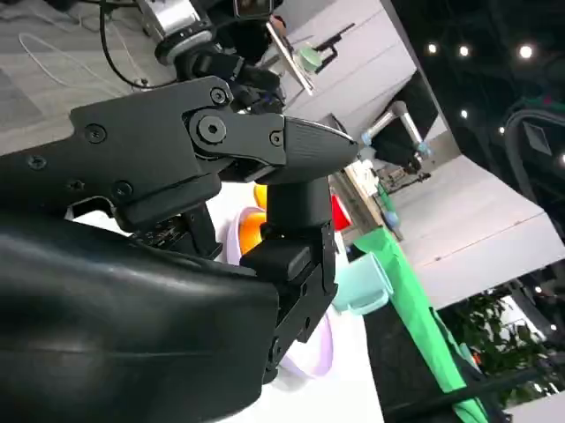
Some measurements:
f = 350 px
### What is the Euclidean distance between the spot at (416, 192) and the plate at (305, 356)?
A. 2.1 metres
B. 3.1 metres
B

### Please determine how far apart the spot at (491, 390) and the spot at (526, 130) are.
A. 3.8 metres
B. 6.6 metres
C. 2.1 metres
D. 11.7 metres
A

### Depth of the plate at (305, 356) from the viewer?
A. 0.8 metres
B. 1.2 metres
C. 0.5 metres
D. 0.4 metres
D

### what depth is the spot at (491, 390) at
A. 1.5 metres
B. 3.3 metres
C. 0.3 metres
D. 0.7 metres
D

### At what distance from the camera does the spot at (480, 206) appear?
A. 4.7 metres
B. 2.7 metres
B

### Estimate how far from the lens the spot at (416, 192) is.
A. 3.2 metres
B. 0.9 metres
C. 1.7 metres
D. 0.5 metres
A

### dist the spot at (480, 206) to the spot at (444, 44)?
A. 1.2 metres
B. 1.9 metres
C. 0.7 metres
B

### From this vantage point, how far off is the spot at (551, 120)?
A. 6.7 metres
B. 3.2 metres
B

